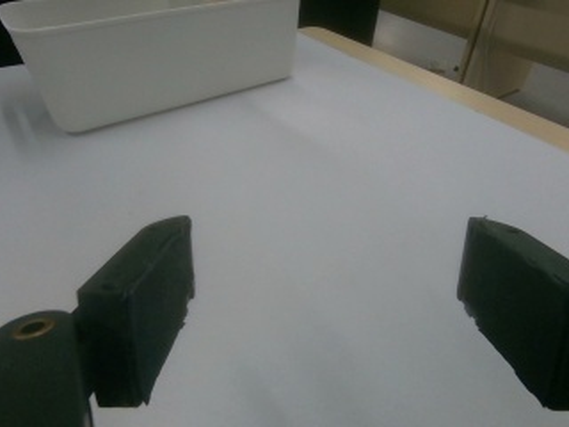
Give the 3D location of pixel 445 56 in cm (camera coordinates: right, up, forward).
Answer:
(100.7, 98.5, 238.7)

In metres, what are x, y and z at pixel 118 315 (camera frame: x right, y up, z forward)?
(-0.027, -0.017, 0.064)

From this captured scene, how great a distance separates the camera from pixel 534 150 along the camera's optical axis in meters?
0.352

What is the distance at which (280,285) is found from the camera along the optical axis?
233 mm

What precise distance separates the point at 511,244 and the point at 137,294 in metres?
0.076

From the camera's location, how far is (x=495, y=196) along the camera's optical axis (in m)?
0.300

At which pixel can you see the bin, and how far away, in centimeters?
(155, 54), 34.7 centimeters

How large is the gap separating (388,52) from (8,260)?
2.582m

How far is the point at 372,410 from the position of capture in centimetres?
17.9

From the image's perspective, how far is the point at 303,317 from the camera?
216mm

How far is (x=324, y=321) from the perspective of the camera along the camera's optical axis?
0.215 meters

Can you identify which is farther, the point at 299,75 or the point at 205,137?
the point at 299,75

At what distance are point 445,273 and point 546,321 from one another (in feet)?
0.586

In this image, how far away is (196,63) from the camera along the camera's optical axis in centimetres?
37.4

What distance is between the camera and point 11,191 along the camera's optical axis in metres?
0.295

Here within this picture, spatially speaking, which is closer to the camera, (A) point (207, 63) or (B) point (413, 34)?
(A) point (207, 63)

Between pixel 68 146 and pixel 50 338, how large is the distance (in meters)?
0.331
